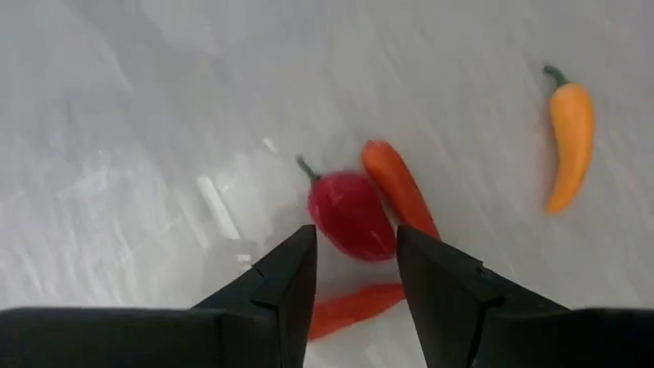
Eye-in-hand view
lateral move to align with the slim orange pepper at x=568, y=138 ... Right: 84 mm
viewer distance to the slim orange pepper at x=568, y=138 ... 130 mm
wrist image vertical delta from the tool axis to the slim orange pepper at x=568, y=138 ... Up: 29 mm
